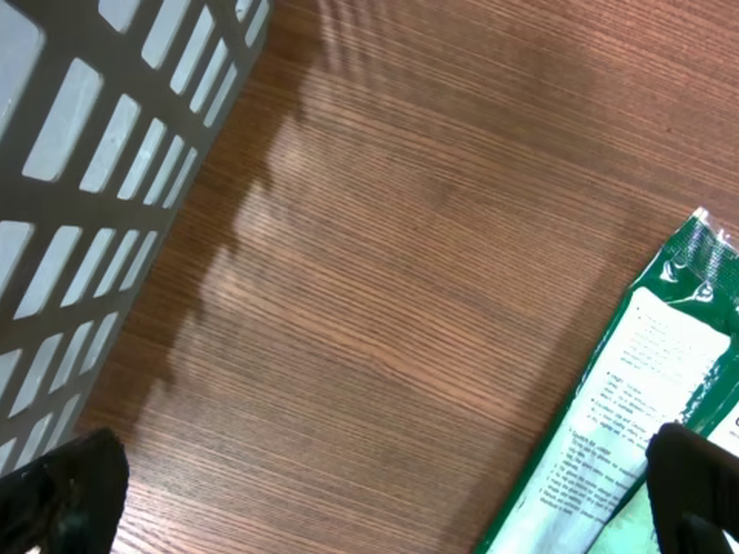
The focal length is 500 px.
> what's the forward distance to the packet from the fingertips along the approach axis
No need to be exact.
Around 0.13 metres.
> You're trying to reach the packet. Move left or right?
Right.
